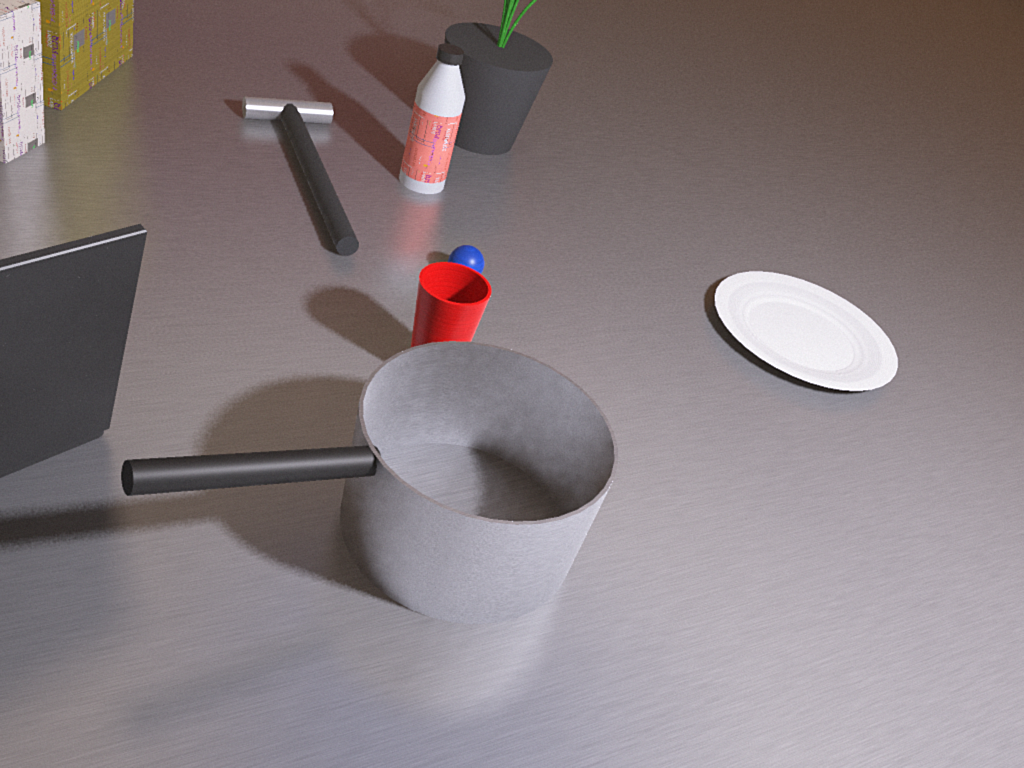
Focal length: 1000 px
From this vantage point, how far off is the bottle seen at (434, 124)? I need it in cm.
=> 117.8 cm or so.
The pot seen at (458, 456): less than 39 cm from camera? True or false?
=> false
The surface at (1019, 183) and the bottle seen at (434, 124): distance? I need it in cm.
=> I get 120.0 cm.
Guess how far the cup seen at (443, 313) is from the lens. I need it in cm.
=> Estimated at 89.2 cm.
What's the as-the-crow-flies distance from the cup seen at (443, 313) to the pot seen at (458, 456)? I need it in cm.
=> Looks like 12.7 cm.
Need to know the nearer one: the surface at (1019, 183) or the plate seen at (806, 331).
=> The closer one is the plate seen at (806, 331).
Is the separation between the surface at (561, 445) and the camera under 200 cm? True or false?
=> true
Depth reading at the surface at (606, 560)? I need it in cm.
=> Roughly 83.8 cm.
